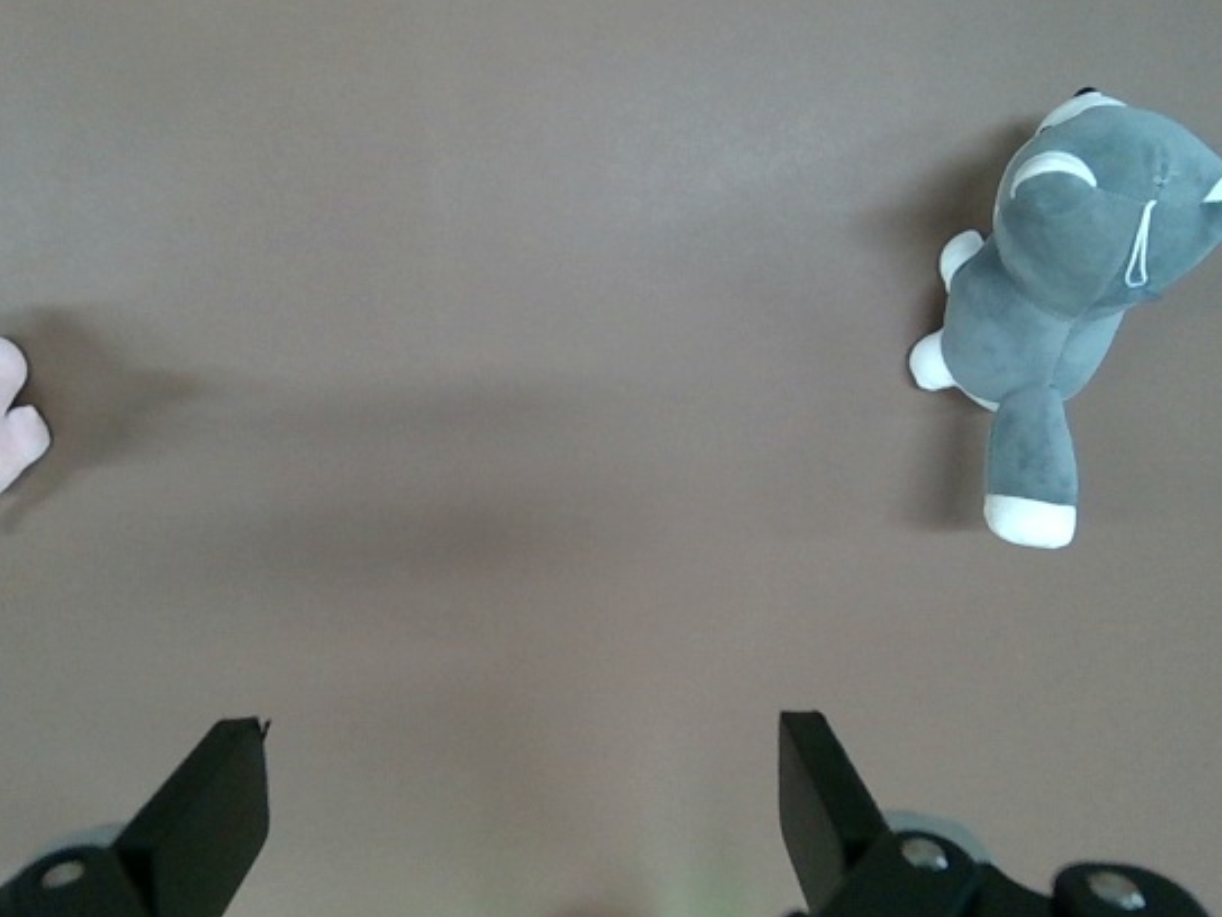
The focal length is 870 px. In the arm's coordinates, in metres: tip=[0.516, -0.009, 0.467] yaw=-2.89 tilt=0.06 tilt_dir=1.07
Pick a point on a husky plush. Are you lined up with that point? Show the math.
Husky plush: at (1117, 198)
Where the gripper would land: (584, 390)
Offset right in the image ~ 0.285 m
Offset up in the image ~ 0.120 m
Image right, in the arm's axes = (cos(yaw), sin(yaw)) = (cos(-2.89), sin(-2.89)) = (-0.969, -0.249)
Image up, in the arm's axes = (-sin(yaw), cos(yaw)) = (0.249, -0.969)
Move = offset right * image right + offset up * image up = 0.285 * (-0.969, -0.249) + 0.120 * (0.249, -0.969) = (-0.246, -0.187) m
Goal = tip + move = (0.516, -0.009) + (-0.246, -0.187) = (0.270, -0.196) m
Length of the move = sqrt((-0.246)**2 + (-0.187)**2) = 0.309 m
Lined up (within 0.02 m)? 0.309 >= 0.02, so no
